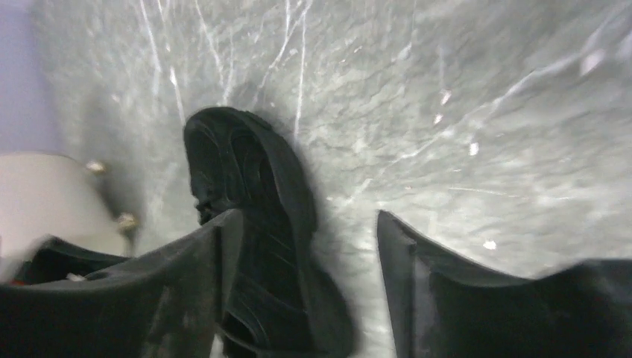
Input: 45 centimetres — is the surface at (397, 86) closer than that to the camera? Answer yes or no.
Output: yes
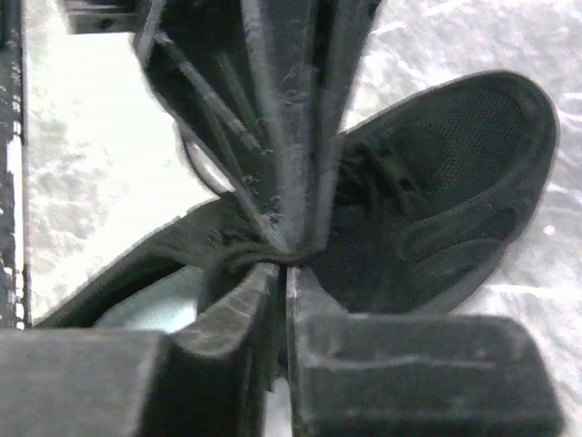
Input: 42 centimetres — is the surface at (522, 88) closer than that to the camera? Answer yes or no.
Output: yes
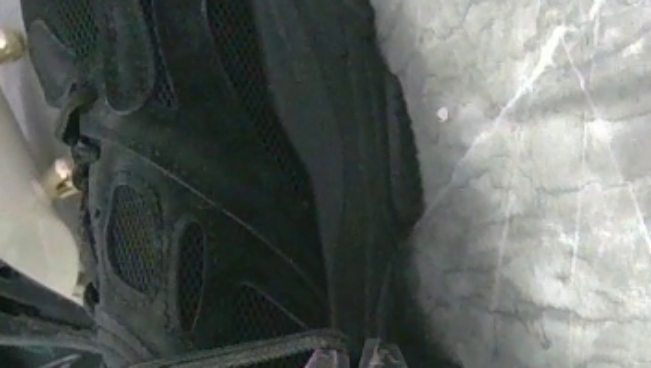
Input: 49 centimetres — is the surface at (185, 232) closer than that to the camera? Answer yes or no.
Output: yes
